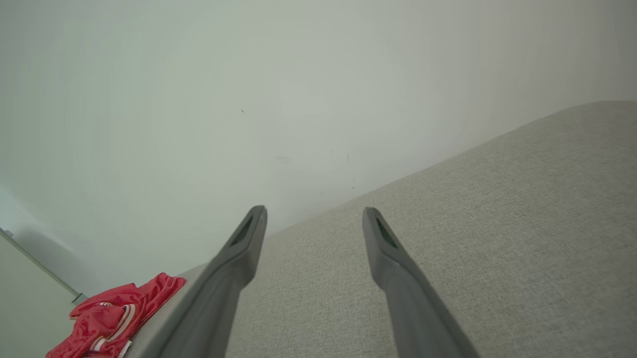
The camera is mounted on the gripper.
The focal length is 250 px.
Operator: From this vantage point, how far off is the garment at (114, 313)?
Robot: 43.2 centimetres
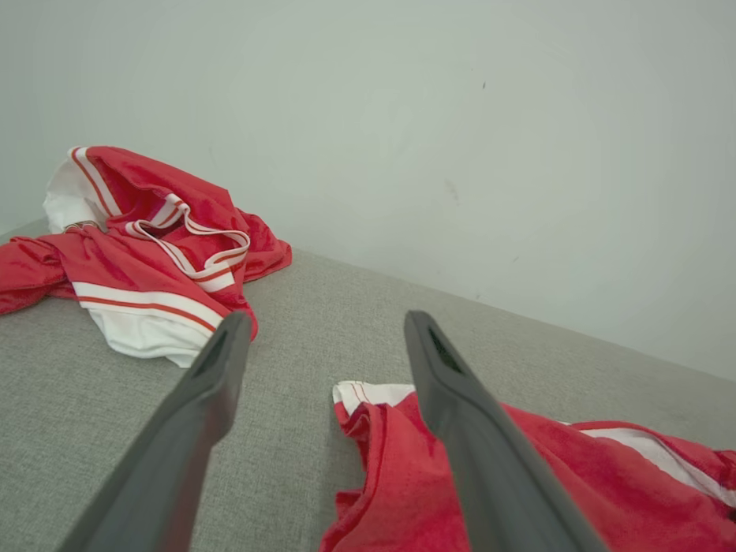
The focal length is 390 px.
Operator: From this vantage point, how far off is pixel (735, 127)?
Robot: 67.2 centimetres
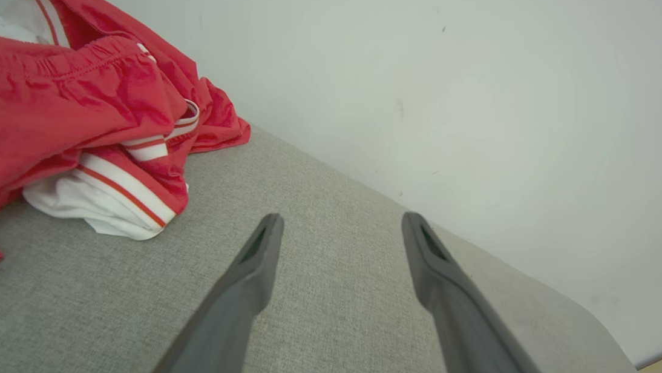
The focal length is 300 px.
Operator: From this vantage point, how far off is the garment at (56, 106)?
Robot: 15.7 centimetres
